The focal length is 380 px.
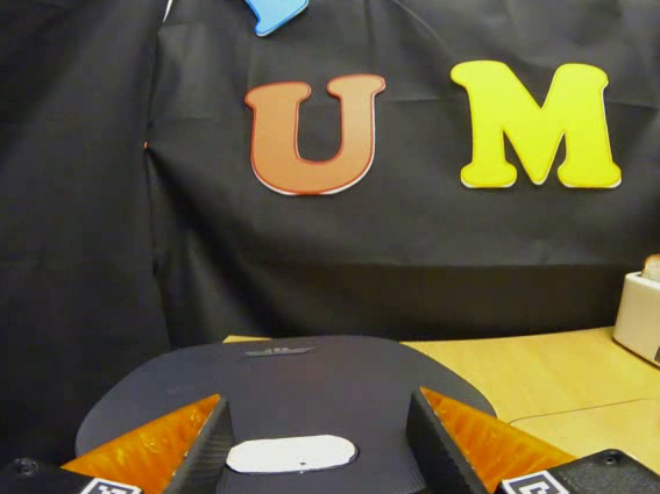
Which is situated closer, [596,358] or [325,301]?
[596,358]

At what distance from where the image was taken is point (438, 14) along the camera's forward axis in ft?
2.024

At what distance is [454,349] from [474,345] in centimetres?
4.6

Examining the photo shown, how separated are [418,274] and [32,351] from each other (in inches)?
32.99

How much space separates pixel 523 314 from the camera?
2.241ft

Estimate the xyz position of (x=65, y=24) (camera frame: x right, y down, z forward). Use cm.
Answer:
(-62.9, -60.7, 55.4)

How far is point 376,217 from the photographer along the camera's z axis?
2.303 feet

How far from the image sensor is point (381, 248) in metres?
0.705

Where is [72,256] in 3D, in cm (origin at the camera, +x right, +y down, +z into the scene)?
(-55.3, 2.3, 65.8)

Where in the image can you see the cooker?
[289,428]

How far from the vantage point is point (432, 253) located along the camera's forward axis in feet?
2.254

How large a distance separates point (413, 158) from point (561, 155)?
29.8 cm

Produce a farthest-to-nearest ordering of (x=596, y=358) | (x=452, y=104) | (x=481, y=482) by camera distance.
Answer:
(x=452, y=104) → (x=596, y=358) → (x=481, y=482)

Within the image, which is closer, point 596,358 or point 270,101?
point 596,358

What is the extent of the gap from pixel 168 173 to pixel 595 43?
1.009 m

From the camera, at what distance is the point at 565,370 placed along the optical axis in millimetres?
506

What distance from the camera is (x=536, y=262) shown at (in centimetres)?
64.3

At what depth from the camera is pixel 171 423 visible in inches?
4.40
